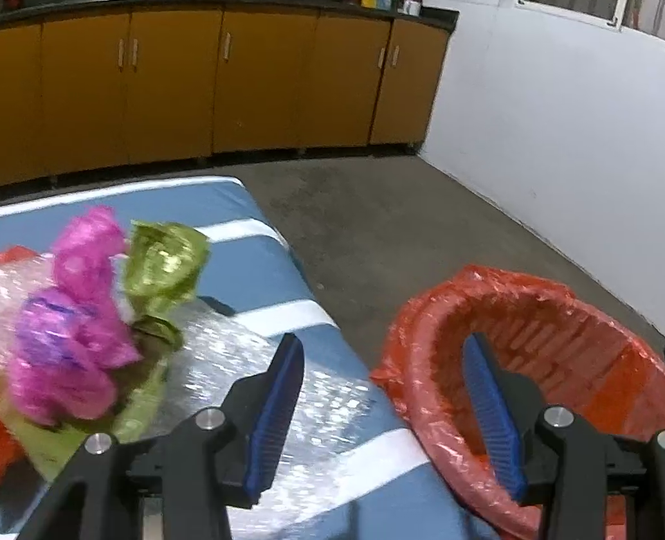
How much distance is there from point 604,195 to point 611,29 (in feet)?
2.22

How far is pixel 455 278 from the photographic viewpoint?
367mm

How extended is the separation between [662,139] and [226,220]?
56.12 inches

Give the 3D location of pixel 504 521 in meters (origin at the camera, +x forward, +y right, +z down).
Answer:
(0.172, 0.089, 0.143)

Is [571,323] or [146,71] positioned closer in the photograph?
[571,323]

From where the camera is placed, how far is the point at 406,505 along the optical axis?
186 millimetres

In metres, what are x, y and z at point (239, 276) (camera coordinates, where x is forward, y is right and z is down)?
(0.331, -0.079, 0.006)

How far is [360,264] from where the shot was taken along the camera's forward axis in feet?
4.12

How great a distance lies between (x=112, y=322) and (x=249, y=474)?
15.3 cm

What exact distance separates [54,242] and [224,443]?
0.37 metres

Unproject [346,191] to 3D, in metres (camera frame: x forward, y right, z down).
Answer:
(1.663, 0.059, -0.335)

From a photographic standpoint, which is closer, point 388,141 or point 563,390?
point 563,390

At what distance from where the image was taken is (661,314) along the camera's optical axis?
1.08 meters

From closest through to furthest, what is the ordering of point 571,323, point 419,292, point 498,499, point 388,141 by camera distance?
1. point 498,499
2. point 571,323
3. point 419,292
4. point 388,141

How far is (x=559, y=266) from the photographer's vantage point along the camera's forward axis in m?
1.40

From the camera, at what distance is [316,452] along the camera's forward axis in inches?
8.18

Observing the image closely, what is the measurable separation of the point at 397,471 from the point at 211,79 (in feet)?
5.27

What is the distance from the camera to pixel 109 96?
1.27 metres

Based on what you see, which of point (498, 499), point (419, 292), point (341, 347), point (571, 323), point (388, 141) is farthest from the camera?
point (388, 141)

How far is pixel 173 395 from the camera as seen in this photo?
210 millimetres

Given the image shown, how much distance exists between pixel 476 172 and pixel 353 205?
2.314ft

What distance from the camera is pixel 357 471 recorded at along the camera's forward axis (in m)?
0.20

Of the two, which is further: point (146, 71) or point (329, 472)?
point (146, 71)
